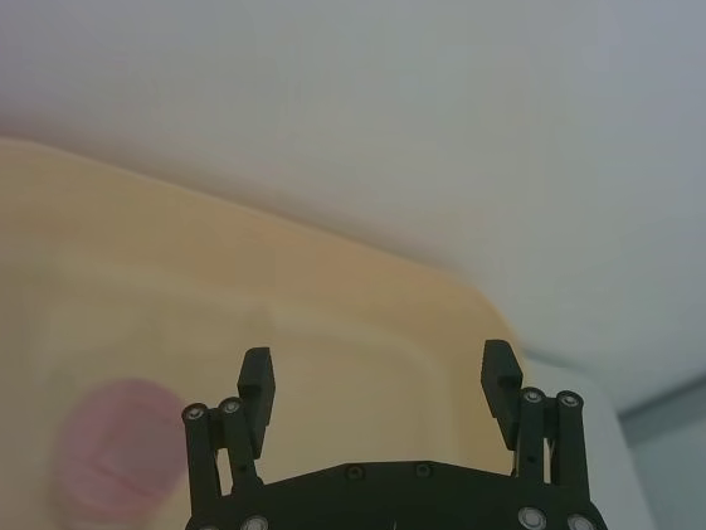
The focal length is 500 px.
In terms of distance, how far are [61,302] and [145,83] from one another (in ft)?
0.40

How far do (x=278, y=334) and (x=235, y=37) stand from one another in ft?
0.57

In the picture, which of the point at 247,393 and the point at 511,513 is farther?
the point at 247,393

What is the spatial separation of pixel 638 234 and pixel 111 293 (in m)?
0.33

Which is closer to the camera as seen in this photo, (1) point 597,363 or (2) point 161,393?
(2) point 161,393

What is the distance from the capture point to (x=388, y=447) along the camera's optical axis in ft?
1.03

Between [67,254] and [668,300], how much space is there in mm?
427

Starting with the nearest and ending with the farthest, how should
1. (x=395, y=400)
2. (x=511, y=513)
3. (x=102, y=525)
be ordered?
(x=511, y=513)
(x=102, y=525)
(x=395, y=400)

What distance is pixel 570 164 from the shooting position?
0.28 metres

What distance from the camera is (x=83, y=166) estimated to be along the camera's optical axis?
0.791ft

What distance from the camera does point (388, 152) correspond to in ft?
0.90

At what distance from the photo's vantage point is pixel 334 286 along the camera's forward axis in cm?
32.2

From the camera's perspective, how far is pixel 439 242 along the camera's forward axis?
338 millimetres

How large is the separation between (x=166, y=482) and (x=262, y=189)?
167 mm

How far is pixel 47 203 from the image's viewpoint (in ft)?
0.81

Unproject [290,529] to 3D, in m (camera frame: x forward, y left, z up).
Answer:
(0.100, 0.013, -0.054)

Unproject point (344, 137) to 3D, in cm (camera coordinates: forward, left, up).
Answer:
(26.8, 0.5, 6.9)

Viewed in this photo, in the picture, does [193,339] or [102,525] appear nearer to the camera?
[102,525]

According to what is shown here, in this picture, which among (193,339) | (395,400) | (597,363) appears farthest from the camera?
(597,363)

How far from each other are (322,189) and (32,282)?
16.2 cm

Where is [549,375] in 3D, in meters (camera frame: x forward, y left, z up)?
(0.474, -0.190, -0.107)

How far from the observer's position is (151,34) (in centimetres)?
23.1

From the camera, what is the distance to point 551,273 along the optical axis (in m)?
0.37
